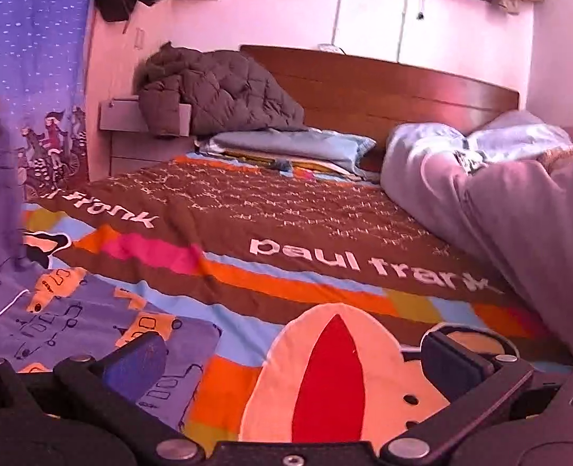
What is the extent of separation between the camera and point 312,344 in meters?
0.386

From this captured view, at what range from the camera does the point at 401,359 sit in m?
0.375

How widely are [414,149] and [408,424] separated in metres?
1.131

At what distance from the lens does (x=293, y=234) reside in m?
0.732

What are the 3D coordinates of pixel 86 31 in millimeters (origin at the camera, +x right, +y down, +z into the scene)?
(-756, -760, 1210)

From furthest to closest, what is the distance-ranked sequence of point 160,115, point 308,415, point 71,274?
point 160,115, point 71,274, point 308,415

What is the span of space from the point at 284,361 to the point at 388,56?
1.964 metres

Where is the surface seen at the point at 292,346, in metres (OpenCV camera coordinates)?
(0.006, 0.112, 0.378)

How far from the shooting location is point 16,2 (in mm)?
849

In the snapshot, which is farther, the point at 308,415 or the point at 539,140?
the point at 539,140

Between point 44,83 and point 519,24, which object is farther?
point 519,24

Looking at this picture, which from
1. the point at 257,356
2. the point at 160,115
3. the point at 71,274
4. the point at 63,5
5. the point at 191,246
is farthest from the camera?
the point at 160,115

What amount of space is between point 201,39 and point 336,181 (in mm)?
1282

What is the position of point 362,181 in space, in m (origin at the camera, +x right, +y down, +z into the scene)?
(0.287, -0.197, 1.480)

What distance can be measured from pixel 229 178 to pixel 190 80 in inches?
24.40

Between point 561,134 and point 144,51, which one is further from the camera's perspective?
point 144,51

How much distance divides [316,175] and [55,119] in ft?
3.227

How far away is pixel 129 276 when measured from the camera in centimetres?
46.3

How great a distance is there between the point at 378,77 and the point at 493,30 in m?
0.765

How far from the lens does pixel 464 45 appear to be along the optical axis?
1823mm

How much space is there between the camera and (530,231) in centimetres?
47.6

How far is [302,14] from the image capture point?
191.7 centimetres

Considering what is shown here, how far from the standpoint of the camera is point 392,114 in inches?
73.85
